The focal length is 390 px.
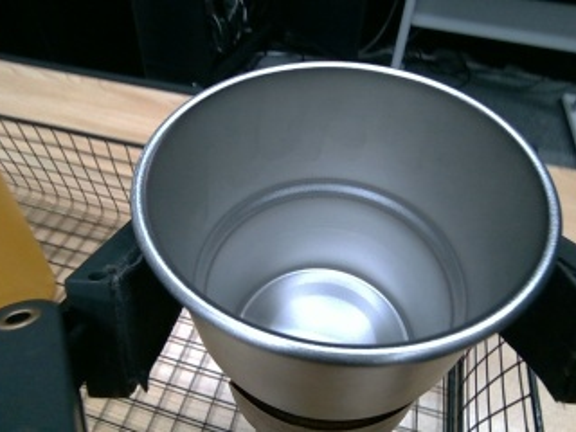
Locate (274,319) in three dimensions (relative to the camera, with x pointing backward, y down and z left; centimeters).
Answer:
(-11.8, 3.1, 0.4)

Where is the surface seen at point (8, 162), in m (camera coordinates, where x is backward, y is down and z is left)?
(-0.330, -0.045, 0.235)

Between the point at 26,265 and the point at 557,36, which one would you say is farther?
the point at 557,36

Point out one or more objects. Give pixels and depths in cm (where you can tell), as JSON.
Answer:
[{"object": "wire basket", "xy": [60, 162]}, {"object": "upright steel cup", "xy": [346, 224], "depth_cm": 11.9}]

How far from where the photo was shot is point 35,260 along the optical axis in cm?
22.1

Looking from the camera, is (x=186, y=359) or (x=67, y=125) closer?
(x=186, y=359)

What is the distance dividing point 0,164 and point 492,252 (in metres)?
0.380

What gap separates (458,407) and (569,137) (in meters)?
1.614

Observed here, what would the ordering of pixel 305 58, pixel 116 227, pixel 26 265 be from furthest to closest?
1. pixel 305 58
2. pixel 116 227
3. pixel 26 265

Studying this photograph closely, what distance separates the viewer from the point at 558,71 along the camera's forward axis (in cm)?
171.0

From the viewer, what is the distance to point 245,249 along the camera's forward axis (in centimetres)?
11.4

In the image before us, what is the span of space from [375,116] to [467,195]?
0.030m

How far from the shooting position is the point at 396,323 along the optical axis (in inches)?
4.55

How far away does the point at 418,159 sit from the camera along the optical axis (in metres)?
0.100

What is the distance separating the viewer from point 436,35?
1.828 m

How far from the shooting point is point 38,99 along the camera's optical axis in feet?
1.305

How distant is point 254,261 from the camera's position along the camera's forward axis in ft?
0.391
